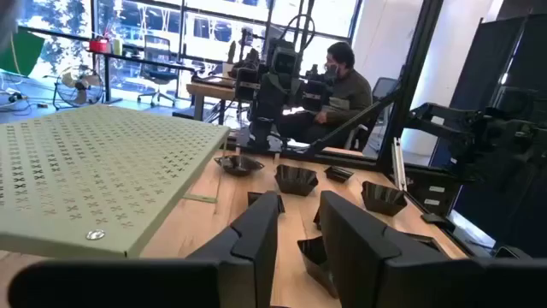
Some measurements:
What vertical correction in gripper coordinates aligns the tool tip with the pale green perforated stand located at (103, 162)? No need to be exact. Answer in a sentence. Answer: The up/down offset of the pale green perforated stand located at (103, 162) from the tool axis, in the gripper's own frame, is 3 centimeters down.
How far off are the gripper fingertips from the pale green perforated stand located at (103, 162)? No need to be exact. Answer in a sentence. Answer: The gap from the gripper tips to the pale green perforated stand located at (103, 162) is around 21 centimeters.
